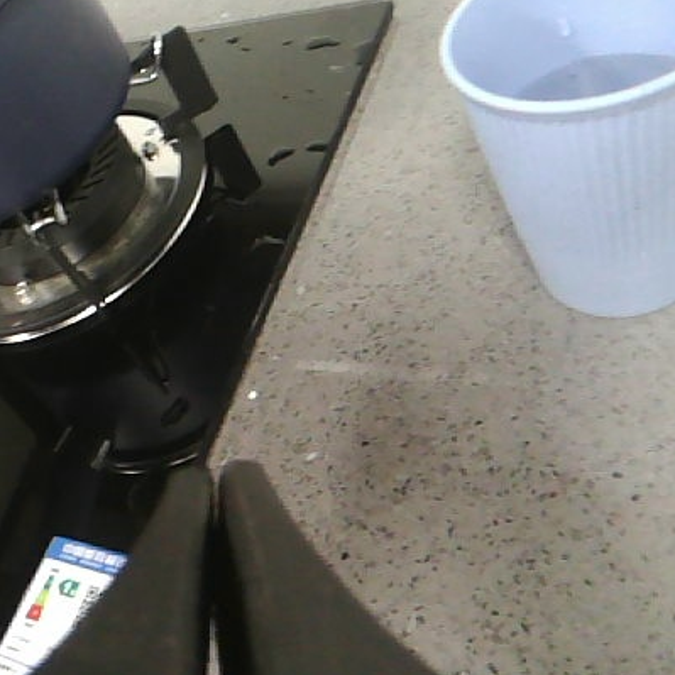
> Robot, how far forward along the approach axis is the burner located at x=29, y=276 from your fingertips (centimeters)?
Around 29.7 centimeters to go.
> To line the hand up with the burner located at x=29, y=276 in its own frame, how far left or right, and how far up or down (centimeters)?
It's 9.3 centimeters left and 6.3 centimeters down.
